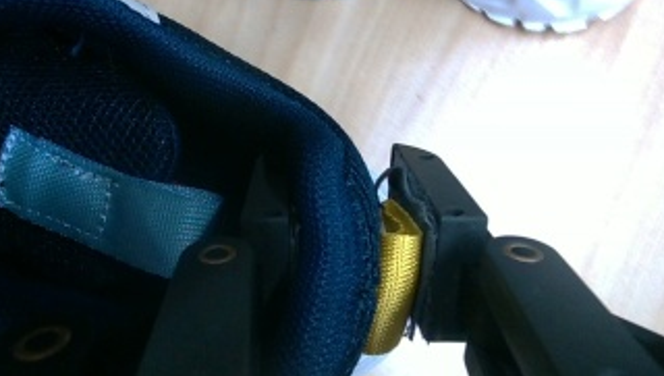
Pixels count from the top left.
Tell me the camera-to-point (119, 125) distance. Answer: About 99 millimetres
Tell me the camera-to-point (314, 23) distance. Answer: About 209 millimetres
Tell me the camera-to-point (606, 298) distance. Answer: About 206 millimetres
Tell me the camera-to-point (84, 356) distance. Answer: About 56 millimetres
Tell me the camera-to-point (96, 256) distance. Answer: About 100 millimetres
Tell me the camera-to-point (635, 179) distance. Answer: About 215 millimetres
